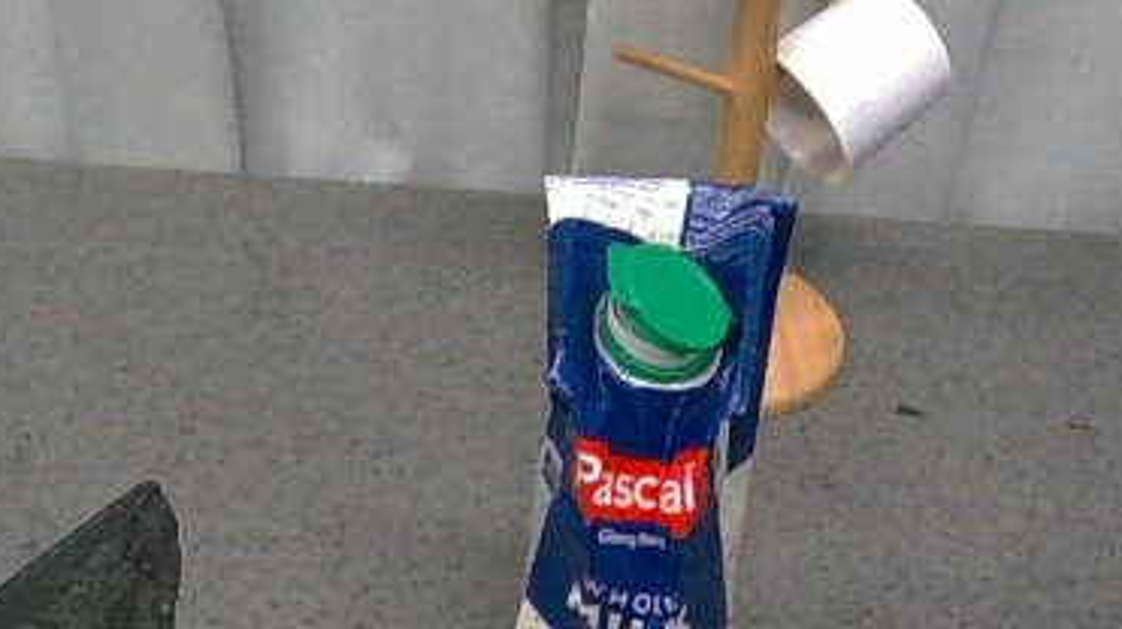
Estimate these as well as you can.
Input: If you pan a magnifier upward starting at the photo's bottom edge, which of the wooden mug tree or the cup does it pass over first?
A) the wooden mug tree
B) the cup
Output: A
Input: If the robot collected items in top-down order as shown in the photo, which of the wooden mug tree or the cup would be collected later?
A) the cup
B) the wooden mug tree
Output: B
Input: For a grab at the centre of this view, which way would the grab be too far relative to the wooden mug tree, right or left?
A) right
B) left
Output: B
